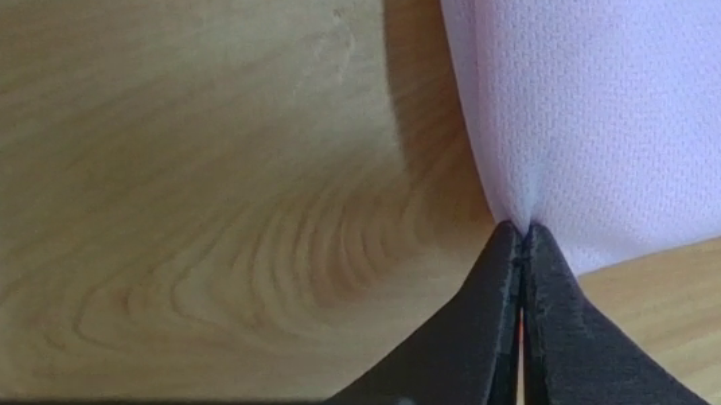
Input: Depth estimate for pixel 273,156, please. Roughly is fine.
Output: 6 inches.
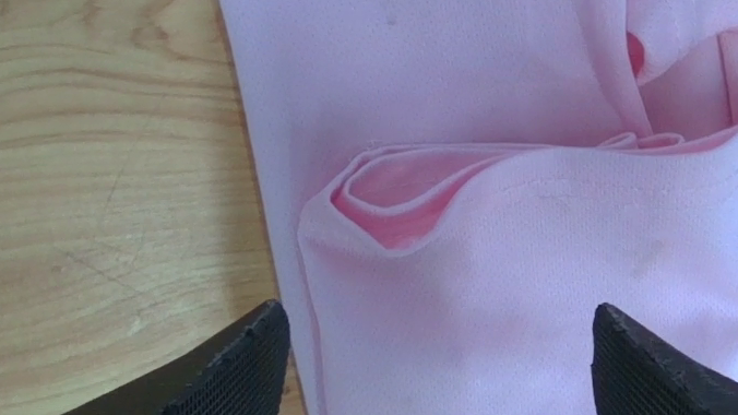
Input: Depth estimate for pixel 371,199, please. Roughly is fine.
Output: 7 inches.
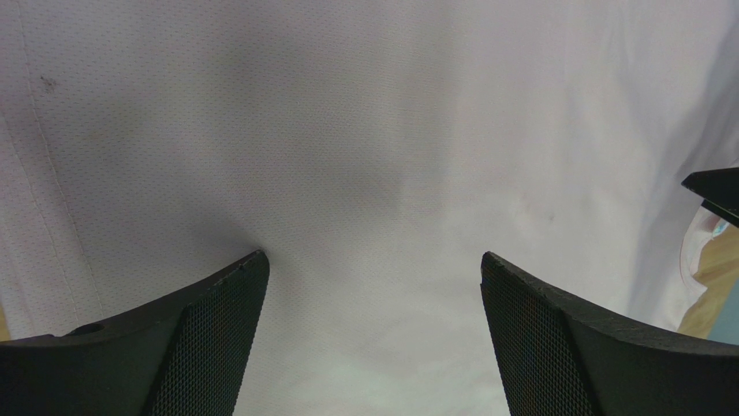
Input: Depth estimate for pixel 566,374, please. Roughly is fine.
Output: 3 inches.
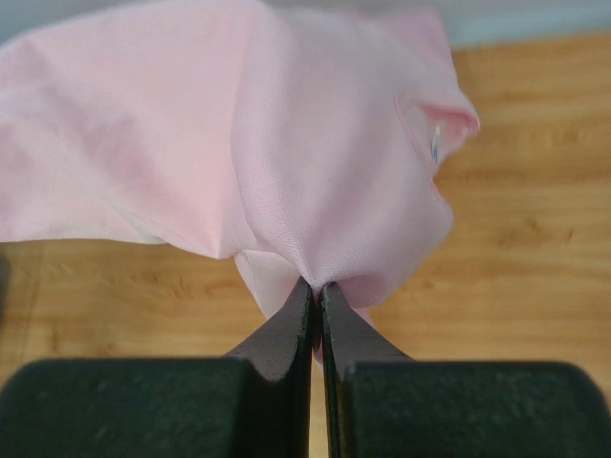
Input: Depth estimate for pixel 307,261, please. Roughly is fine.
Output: 5 inches.
